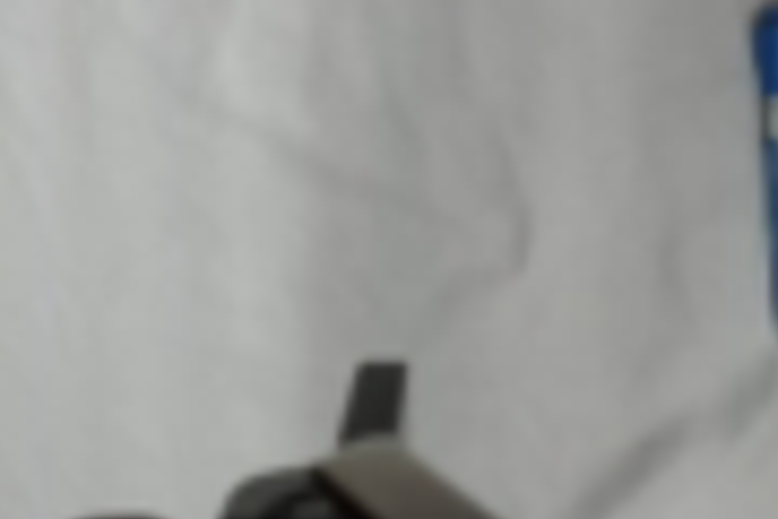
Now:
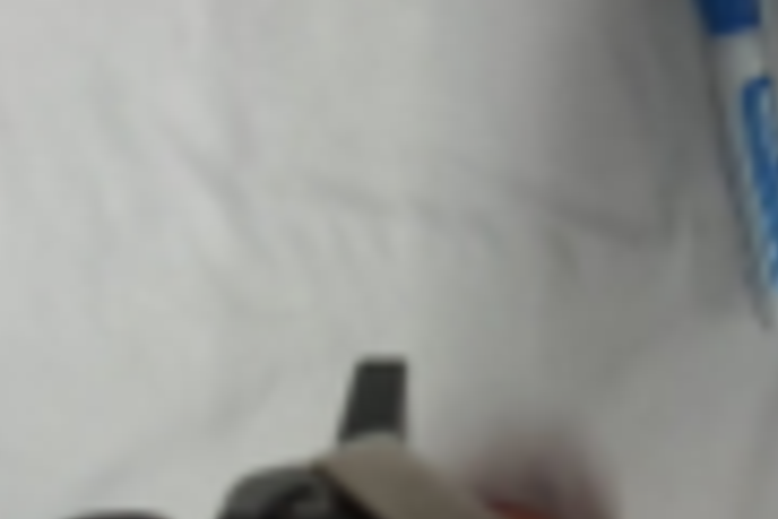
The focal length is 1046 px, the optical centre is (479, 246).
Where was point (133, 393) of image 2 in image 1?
[677, 353]
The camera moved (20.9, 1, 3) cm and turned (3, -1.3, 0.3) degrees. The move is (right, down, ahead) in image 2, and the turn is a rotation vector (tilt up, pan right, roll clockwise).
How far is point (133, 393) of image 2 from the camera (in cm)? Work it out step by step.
In image 1: (677, 353)
Lens distortion: small
Corrected for the turn = (677, 353) rotated by (-3, 1.3, -0.3) degrees = (704, 408)
Shift in x = 704 - 133 = 571 px
Pixels from centre = 704 - 479 = 225 px
Depth = (focal length × move right - pixels from centre × move ahead) / shift = (1046 × 20.9 - 225 × 3) / 571 = (21861.4 - 675) / 571 = 21186.4 / 571 = 37.1 cm
